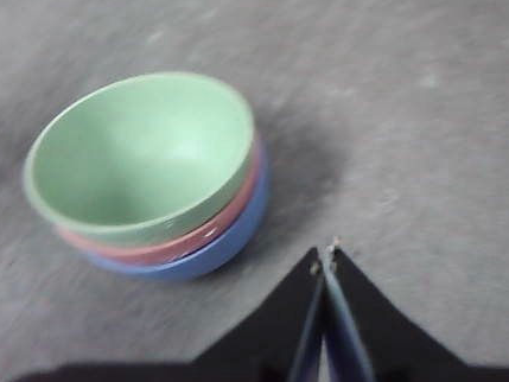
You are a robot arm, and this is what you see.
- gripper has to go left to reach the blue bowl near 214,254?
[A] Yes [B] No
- A
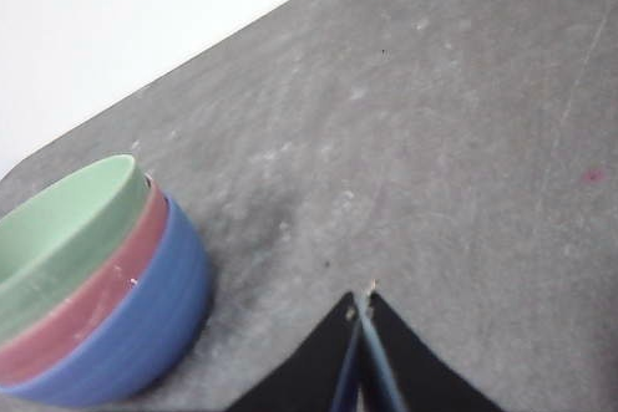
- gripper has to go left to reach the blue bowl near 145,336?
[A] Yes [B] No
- A
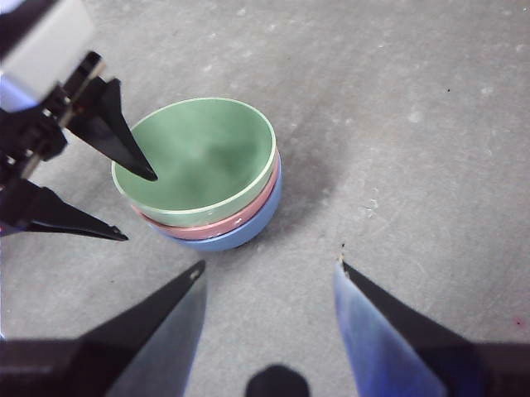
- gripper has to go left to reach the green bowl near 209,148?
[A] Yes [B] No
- A
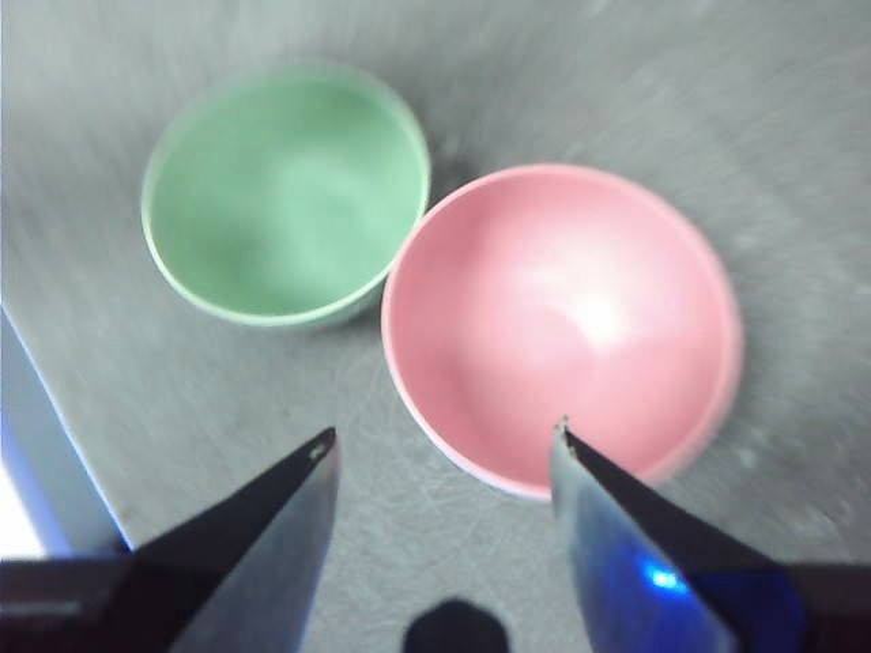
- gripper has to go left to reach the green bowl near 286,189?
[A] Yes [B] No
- A
